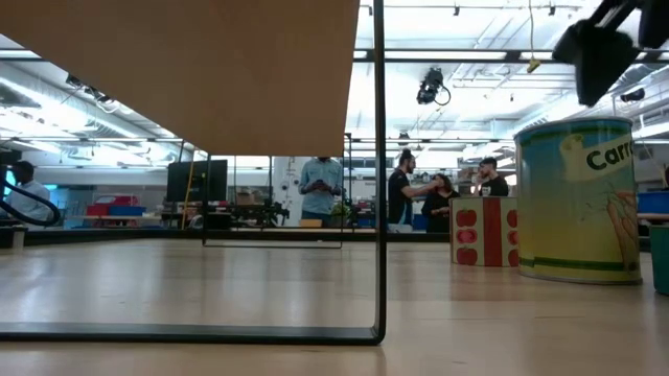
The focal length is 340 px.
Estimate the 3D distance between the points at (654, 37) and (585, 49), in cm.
9.6
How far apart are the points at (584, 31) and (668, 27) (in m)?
0.112
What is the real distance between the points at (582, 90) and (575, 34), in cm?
6.0
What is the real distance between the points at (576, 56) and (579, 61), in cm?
1.0
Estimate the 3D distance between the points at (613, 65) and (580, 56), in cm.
2.5
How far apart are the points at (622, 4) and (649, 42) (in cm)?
10.5
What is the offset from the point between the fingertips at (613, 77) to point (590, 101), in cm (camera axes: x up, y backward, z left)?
-0.9, -3.3, -0.8
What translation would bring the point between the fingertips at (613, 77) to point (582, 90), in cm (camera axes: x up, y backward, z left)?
0.1, -3.7, -0.5
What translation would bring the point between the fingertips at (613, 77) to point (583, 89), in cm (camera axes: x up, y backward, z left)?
0.2, -3.7, -0.6
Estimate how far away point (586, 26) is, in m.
0.307
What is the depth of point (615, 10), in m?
0.289
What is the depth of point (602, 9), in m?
0.290
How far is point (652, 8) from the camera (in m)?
0.208
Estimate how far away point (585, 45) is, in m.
0.299
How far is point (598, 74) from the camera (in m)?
0.286
